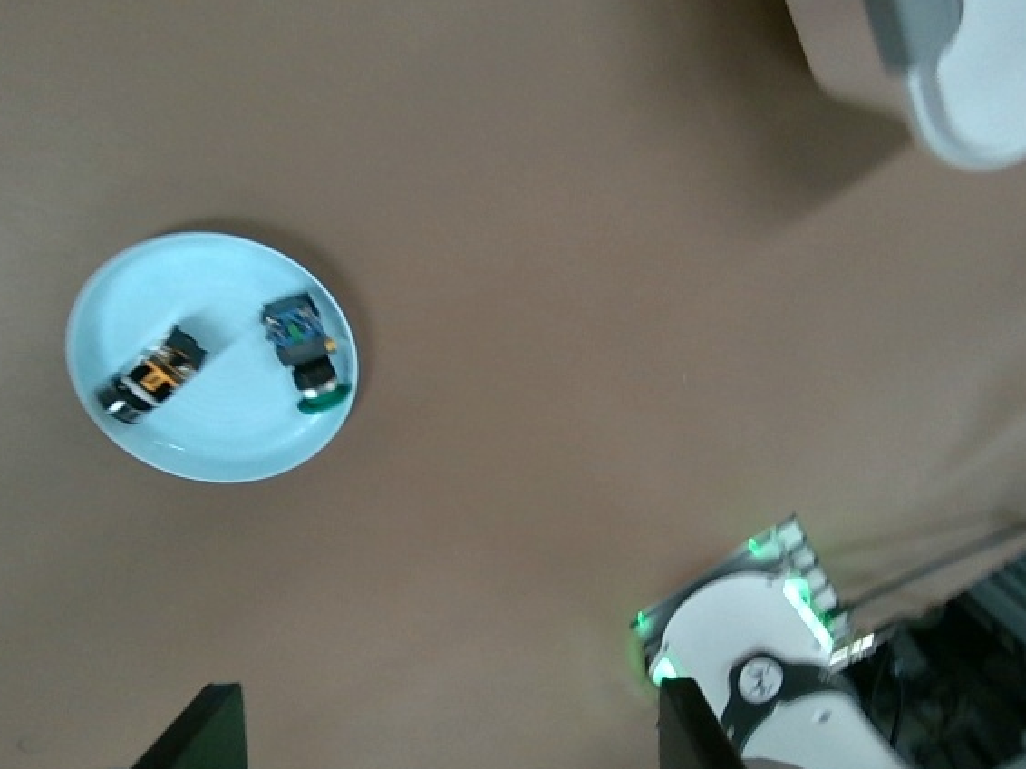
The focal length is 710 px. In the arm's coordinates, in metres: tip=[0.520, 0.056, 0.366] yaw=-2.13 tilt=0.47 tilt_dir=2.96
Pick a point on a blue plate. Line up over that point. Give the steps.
Blue plate: pixel (231, 427)
Spot straight below the gripper: (378, 250)
Error right in the image ≈ -0.123 m
Error up in the image ≈ -0.122 m
Image right, in the arm's axes = (cos(yaw), sin(yaw)) = (cos(-2.13), sin(-2.13)) = (-0.531, -0.848)
Image up, in the arm's axes = (-sin(yaw), cos(yaw)) = (0.848, -0.531)
Move = error right × image right + error up × image up = -0.123 × (-0.531, -0.848) + (-0.122) × (0.848, -0.531) = (-0.038, 0.169) m
Goal = tip + move = (0.520, 0.056) + (-0.038, 0.169) = (0.482, 0.225) m
Length of the move = √((-0.038)² + 0.169²) = 0.173 m
Lined up before the move (within 0.02 m)? 0.173 ≥ 0.02, so no
